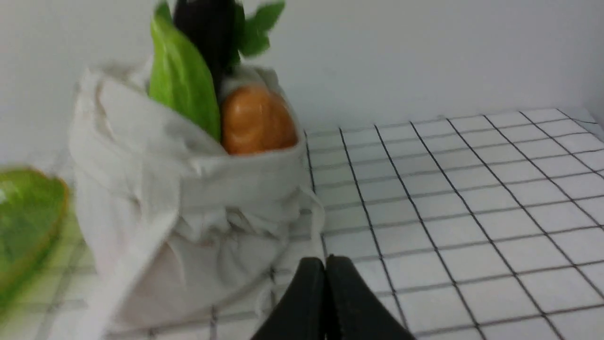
Of the pair the vegetables at <184, 89> and pixel <46, 85>, the one farther out is pixel <46, 85>.
Between pixel <445, 236> and pixel <422, 26>, the one lying at greater depth is pixel <422, 26>.
Seen from the camera, pixel <431, 156> lies at a depth of twenty inches.
